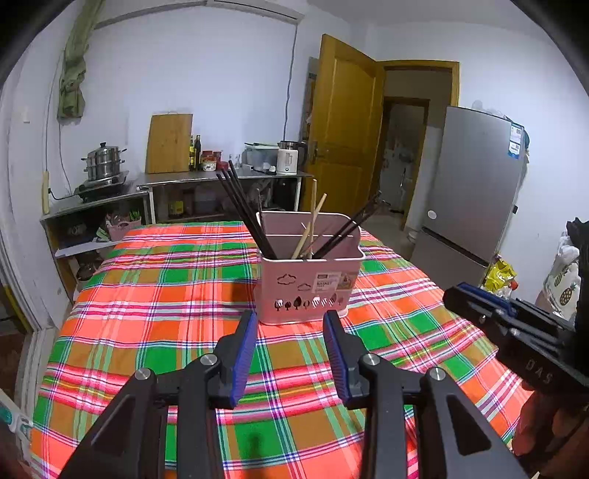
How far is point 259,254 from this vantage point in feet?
0.944

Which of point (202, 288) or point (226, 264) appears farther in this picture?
point (226, 264)

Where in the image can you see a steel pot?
(103,162)

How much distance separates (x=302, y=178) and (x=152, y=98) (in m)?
1.324

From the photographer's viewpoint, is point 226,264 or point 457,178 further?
point 457,178

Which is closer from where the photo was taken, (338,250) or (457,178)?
(338,250)

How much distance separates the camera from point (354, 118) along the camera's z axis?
163.5cm

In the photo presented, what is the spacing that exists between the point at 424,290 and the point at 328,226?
263mm

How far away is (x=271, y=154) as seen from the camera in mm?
1544

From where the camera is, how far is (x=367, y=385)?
64 mm

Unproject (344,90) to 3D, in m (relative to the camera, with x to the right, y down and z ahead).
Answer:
(0.428, -1.365, 1.447)

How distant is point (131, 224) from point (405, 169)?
14.006 ft

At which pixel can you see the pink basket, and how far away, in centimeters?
[309, 287], 31.0 centimeters

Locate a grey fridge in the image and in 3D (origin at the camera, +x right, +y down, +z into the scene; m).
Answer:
(471, 192), at (0.936, -0.342, 0.866)

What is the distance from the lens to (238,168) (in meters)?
1.580

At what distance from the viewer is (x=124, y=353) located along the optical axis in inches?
8.67

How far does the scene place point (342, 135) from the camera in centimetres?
166.2

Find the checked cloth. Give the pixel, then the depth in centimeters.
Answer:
[166, 280], 36.4 centimeters

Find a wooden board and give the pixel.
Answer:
[169, 144]

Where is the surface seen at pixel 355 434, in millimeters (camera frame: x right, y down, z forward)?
(69, 191, 182)

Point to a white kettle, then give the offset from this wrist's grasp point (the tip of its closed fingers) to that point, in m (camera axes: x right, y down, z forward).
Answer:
[287, 160], offset (-0.029, -0.686, 1.296)

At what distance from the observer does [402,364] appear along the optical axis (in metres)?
0.268

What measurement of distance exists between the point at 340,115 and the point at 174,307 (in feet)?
6.056
